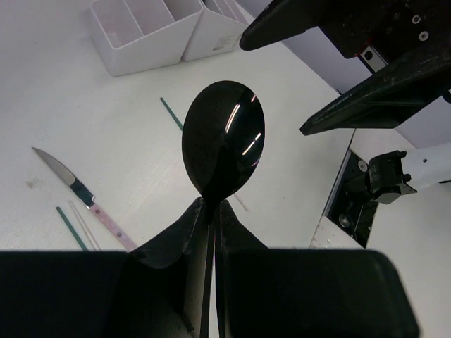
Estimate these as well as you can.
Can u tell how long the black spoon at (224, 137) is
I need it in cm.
5.4 cm.
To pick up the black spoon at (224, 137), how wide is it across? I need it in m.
0.037 m.
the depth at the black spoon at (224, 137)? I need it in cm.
12.3 cm.
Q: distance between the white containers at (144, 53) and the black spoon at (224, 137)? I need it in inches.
16.1 in.
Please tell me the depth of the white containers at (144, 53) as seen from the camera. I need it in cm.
46.1 cm.
